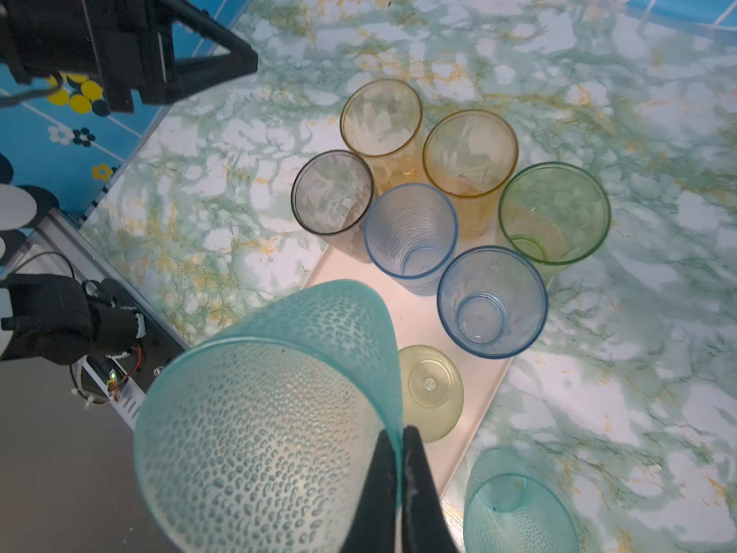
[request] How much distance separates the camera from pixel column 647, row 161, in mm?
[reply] 368 millimeters.
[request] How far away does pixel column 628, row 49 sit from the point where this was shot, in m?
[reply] Looks like 0.407 meters.
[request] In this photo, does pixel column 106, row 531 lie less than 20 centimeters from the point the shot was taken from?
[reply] Nope
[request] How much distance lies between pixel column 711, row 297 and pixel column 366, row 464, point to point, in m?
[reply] Roughly 0.426 meters.
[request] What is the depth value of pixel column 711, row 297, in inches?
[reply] Roughly 12.6 inches.
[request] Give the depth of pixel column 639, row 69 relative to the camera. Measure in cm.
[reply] That's 39.8 centimeters.
